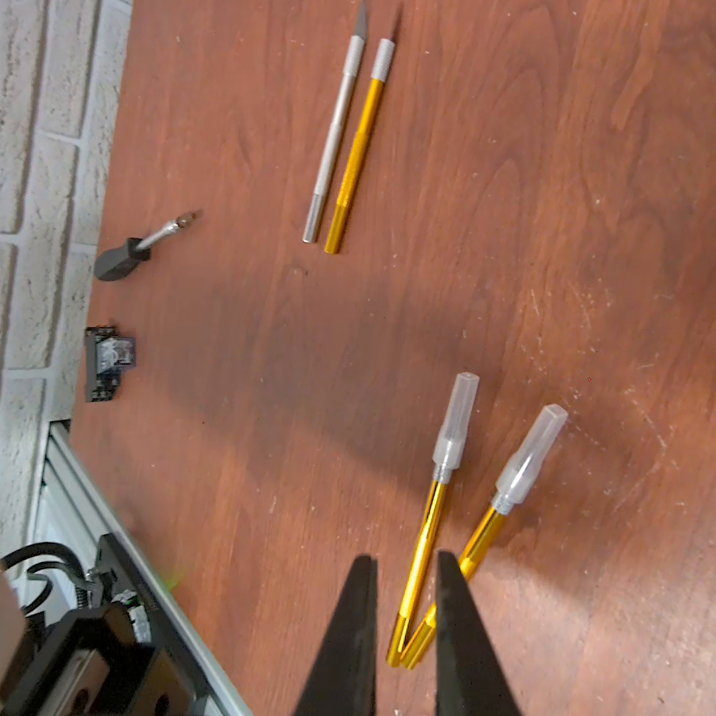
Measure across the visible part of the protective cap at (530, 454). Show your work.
Physical size ≈ 5.0 cm
Edges: (497, 511), (560, 406)
Size in the image = √((560 − 497)² + (511 − 406)²) = 122 px
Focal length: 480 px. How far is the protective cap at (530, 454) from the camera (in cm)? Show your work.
Depth = focal length × physical size ÷ size in the image = 480 × 5.0 ÷ 122 = 19.7 cm
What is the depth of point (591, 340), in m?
0.19
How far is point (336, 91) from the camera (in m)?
0.29
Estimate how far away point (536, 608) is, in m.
0.19
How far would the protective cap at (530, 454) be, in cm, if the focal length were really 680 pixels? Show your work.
Depth = focal length × physical size ÷ size in the image = 680 × 5.0 ÷ 122 = 27.9 cm
